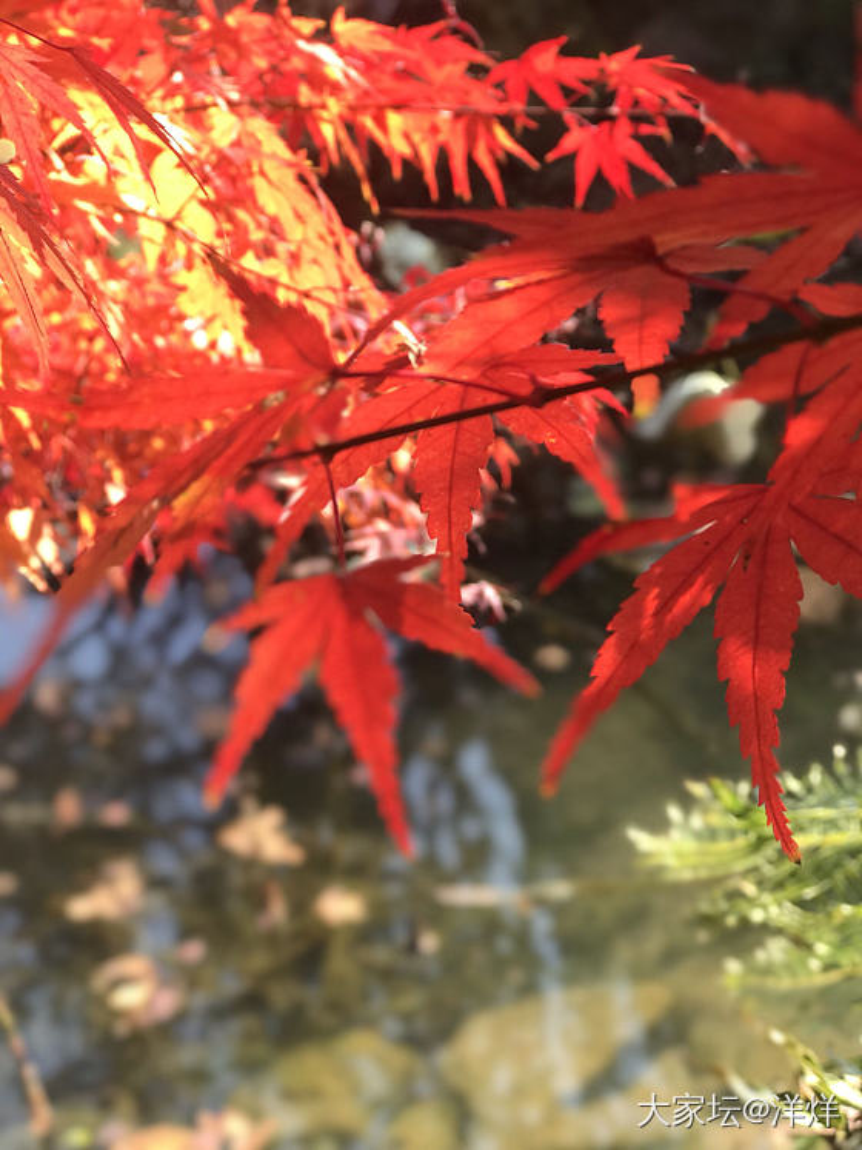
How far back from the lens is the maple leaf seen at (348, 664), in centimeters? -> 28.2
